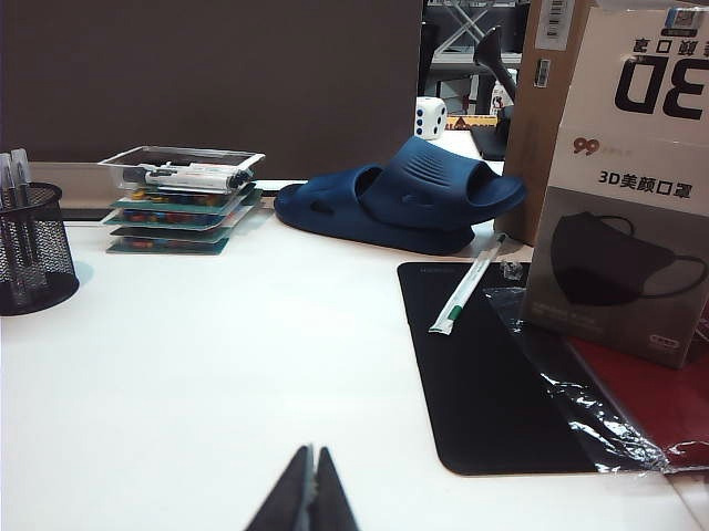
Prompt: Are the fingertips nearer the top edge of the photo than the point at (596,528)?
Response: yep

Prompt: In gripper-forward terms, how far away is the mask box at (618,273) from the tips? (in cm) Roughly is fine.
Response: 26 cm

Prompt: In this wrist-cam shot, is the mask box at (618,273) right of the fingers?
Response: yep

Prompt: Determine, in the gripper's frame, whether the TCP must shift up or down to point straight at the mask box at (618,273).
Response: down

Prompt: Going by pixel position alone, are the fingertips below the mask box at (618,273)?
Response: yep

